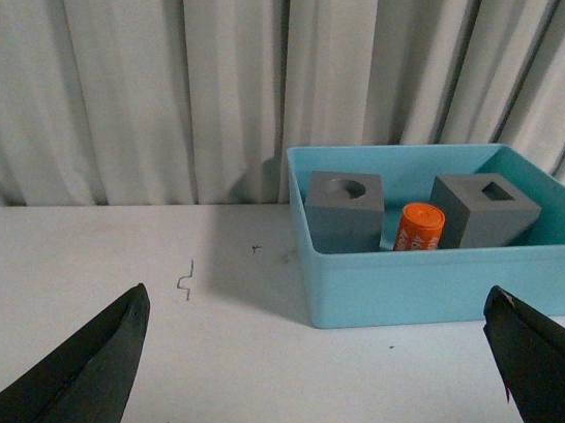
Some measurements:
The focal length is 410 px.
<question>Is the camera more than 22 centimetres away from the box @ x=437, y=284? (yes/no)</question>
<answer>Yes</answer>
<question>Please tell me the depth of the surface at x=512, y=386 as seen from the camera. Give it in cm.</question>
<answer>Approximately 9.2 centimetres</answer>
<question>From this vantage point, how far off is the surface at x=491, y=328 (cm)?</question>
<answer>Approximately 10.1 centimetres</answer>
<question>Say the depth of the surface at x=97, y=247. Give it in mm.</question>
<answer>Approximately 538 millimetres</answer>
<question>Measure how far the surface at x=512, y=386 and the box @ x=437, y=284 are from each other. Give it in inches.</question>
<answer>Approximately 12.8 inches</answer>
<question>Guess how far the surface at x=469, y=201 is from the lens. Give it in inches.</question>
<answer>Approximately 19.3 inches</answer>
